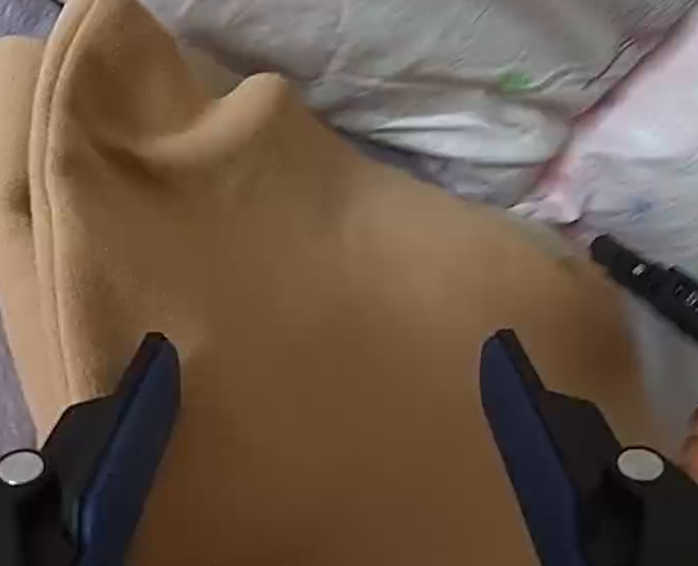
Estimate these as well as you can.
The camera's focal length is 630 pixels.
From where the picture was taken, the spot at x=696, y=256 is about 553 mm away.
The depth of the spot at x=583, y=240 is 515 mm.
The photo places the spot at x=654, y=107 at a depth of 411 mm.
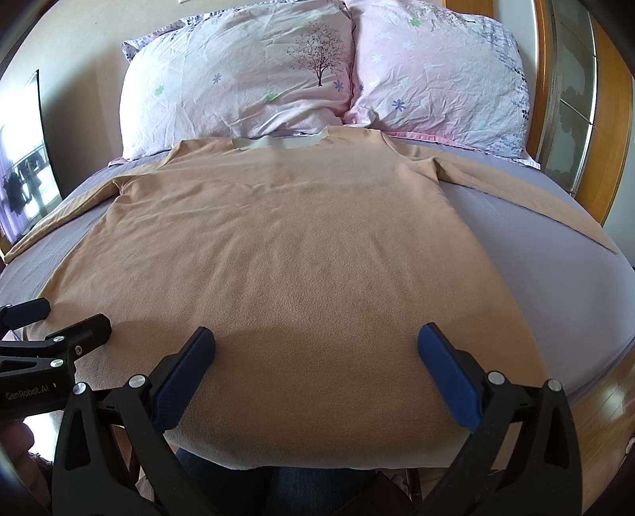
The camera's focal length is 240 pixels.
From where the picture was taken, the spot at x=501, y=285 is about 135 mm away.
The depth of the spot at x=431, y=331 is 100 mm.
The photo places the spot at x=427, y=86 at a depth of 343 mm.
